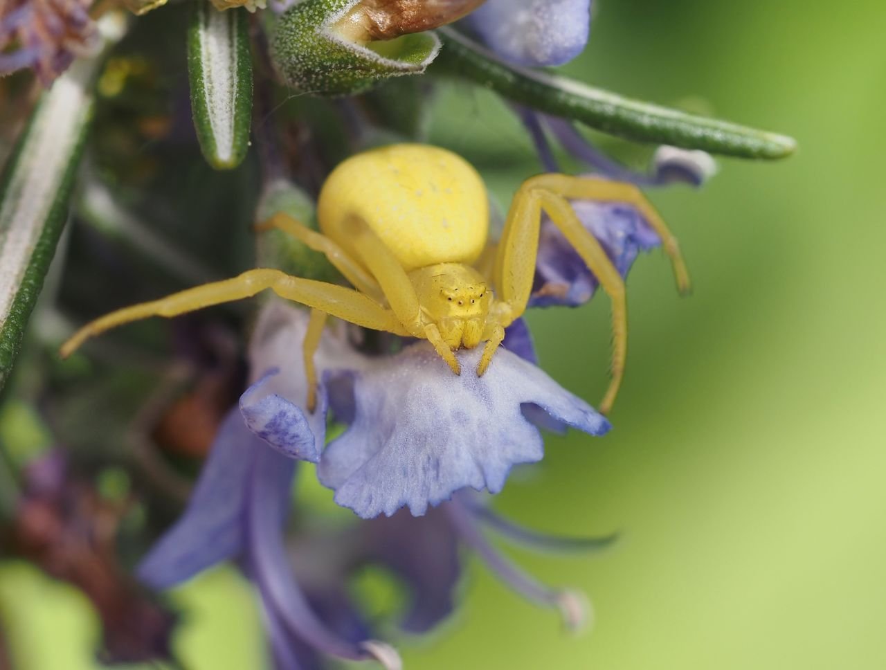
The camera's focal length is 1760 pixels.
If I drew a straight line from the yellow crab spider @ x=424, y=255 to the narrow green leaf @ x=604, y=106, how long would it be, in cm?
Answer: ~0.9 cm.
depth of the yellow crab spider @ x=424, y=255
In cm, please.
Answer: ~5.4 cm.
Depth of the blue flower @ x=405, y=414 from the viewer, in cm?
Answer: ~5.3 cm.
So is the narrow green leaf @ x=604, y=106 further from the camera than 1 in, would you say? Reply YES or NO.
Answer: YES.
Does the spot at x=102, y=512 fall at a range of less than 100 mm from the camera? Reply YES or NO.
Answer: YES.
